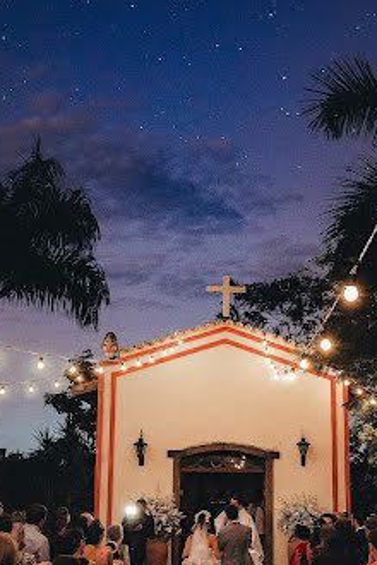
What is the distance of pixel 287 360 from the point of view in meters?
18.3

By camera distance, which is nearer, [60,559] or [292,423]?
[60,559]

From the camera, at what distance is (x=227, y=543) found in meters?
12.8

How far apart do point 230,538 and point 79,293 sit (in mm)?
9672

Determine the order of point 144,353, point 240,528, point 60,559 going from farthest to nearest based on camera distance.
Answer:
point 144,353 > point 240,528 > point 60,559

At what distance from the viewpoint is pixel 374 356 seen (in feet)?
50.5

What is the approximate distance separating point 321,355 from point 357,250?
249 cm

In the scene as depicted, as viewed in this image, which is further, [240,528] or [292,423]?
[292,423]

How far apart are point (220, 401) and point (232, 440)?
85 centimetres

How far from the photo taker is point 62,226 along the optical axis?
21.3m

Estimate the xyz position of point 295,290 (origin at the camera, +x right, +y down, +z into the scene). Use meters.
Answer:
(3.65, 0.27, 29.59)

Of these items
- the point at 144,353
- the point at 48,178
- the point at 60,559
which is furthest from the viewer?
the point at 48,178

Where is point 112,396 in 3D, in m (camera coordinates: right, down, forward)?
(-1.58, 2.37, 18.13)

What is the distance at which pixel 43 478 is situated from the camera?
926 inches

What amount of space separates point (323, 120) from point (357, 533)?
694cm

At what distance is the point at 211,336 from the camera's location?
18453 millimetres

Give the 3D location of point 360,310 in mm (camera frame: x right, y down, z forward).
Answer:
(3112, 512, 15640)

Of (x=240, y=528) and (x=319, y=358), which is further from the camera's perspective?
(x=319, y=358)

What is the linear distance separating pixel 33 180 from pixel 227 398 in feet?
24.9

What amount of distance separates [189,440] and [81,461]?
7.13 metres

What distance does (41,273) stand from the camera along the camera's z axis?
2085 cm

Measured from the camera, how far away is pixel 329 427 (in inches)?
707

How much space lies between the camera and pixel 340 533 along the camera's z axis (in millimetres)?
9410
